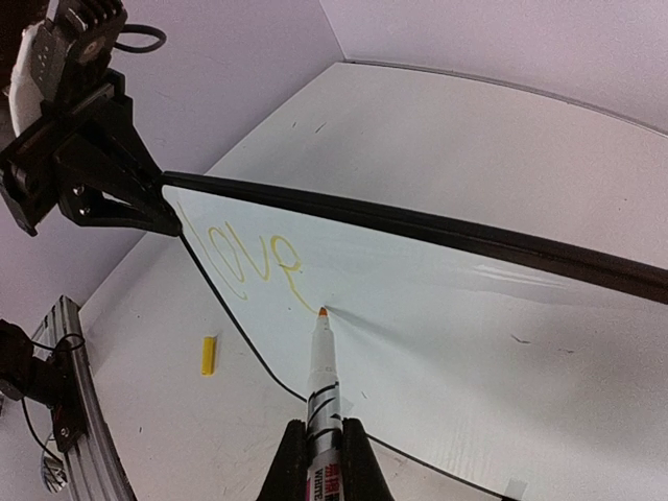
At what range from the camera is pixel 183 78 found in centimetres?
52.9

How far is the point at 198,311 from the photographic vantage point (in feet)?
1.37

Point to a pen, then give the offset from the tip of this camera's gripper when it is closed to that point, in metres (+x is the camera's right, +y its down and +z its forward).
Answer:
(323, 365), offset (-0.003, -0.014, 0.018)

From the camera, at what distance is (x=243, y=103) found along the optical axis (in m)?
0.62

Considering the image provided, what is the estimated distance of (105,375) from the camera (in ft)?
1.38

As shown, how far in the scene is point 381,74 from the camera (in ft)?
1.91

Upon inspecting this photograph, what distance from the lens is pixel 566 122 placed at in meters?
0.36

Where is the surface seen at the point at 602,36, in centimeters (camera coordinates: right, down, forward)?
(33.5, -26.1, 29.0)

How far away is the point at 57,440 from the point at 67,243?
32.9 cm

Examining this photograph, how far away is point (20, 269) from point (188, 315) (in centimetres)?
37.2

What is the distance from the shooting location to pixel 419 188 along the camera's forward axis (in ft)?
1.28

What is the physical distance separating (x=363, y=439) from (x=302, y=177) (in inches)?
17.18

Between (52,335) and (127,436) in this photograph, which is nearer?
(127,436)

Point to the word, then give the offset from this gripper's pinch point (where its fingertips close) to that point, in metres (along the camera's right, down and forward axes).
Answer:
(251,266), offset (-0.037, -0.044, 0.070)

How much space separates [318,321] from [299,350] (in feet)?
0.26

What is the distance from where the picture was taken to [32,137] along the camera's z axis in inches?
5.49

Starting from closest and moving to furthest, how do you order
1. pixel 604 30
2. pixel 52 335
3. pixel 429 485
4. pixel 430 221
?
1. pixel 430 221
2. pixel 429 485
3. pixel 604 30
4. pixel 52 335

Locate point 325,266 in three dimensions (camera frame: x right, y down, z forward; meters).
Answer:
(0.000, 0.005, 0.125)

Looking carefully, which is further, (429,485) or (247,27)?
(247,27)
